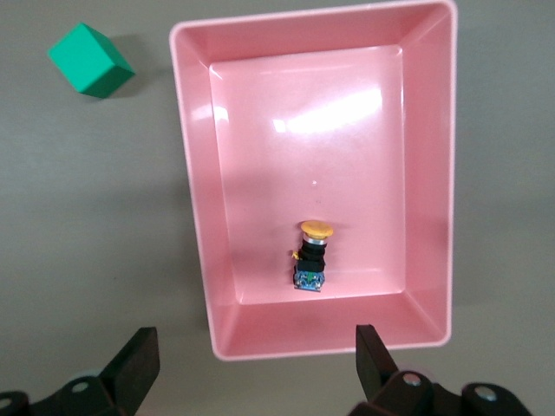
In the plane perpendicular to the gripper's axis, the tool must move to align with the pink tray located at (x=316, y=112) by 5.6 cm right and 14.5 cm up.
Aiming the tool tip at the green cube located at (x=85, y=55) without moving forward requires 18.3 cm left and 19.3 cm up.
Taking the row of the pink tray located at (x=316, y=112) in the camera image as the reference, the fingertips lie below it.
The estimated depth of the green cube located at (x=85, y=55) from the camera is 33.5 cm.
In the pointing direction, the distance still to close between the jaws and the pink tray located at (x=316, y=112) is 24.1 cm.
